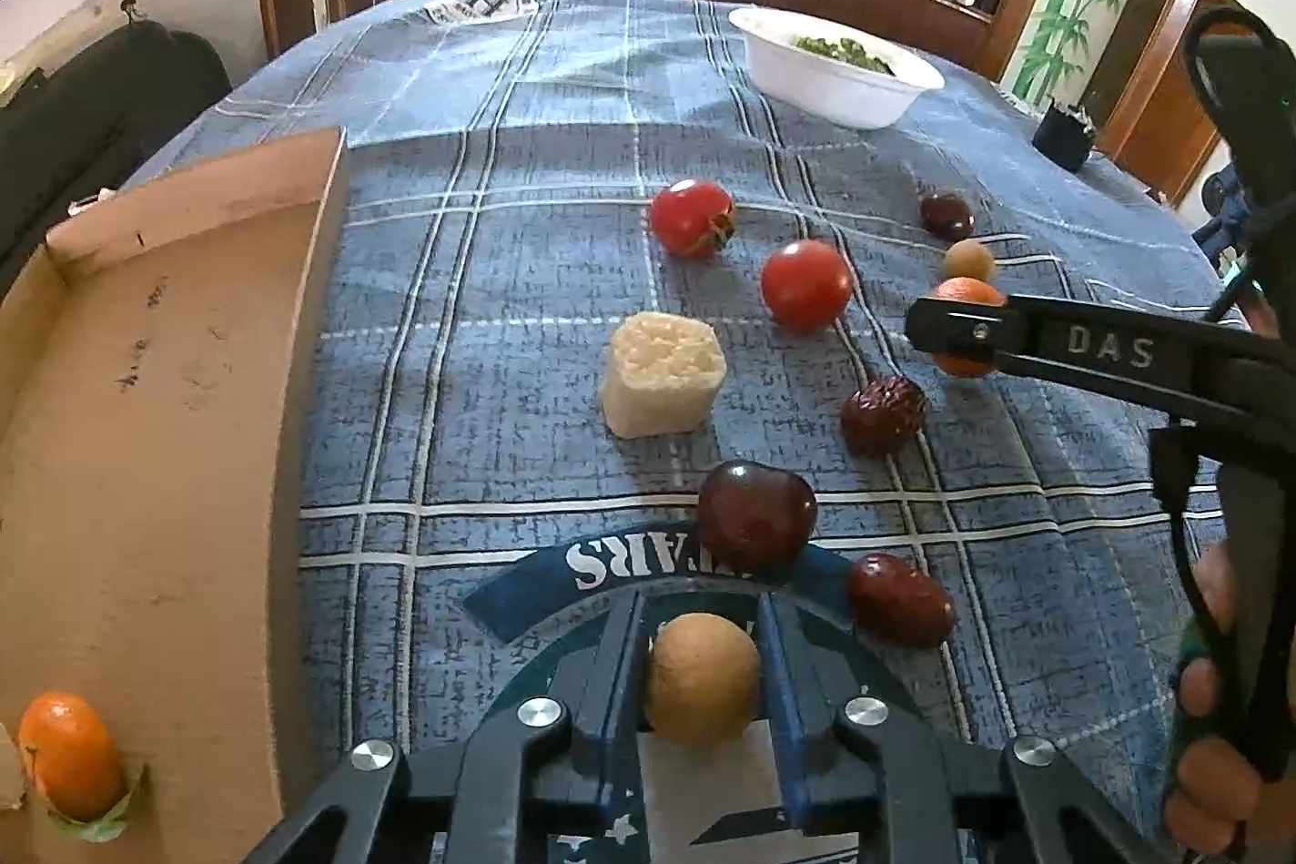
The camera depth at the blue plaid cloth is 18 centimeters.
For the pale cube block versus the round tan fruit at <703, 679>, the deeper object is the pale cube block.
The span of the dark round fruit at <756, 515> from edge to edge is 3 centimeters.
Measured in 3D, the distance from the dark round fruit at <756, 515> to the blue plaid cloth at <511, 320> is 11 centimeters.
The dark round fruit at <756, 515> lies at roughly 13 centimeters from the camera.
